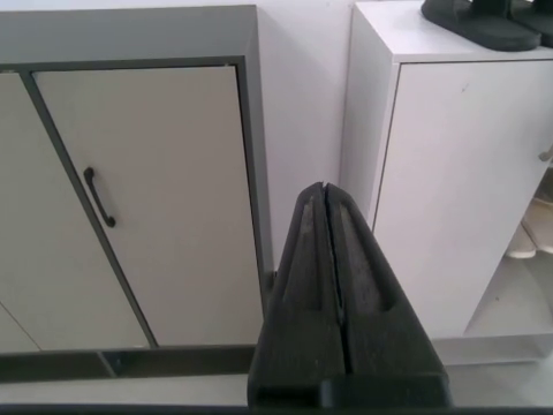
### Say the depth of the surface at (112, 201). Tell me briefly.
Estimated at 0.617 meters.

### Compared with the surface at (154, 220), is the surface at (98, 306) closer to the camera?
no

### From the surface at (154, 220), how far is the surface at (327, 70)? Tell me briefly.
I get 0.467 meters.

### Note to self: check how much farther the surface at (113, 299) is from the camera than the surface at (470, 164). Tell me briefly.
Roughly 0.193 meters farther from the camera.

